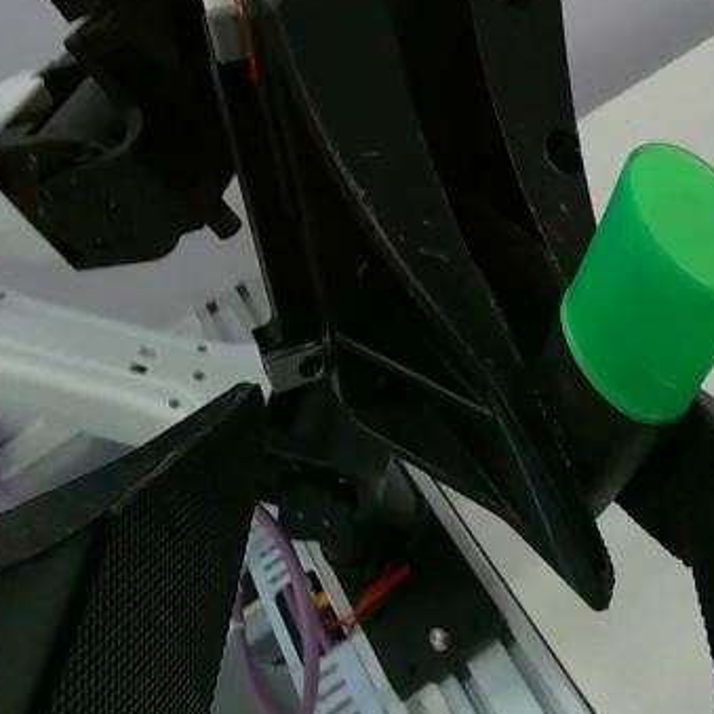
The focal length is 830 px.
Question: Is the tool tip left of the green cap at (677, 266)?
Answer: Yes.

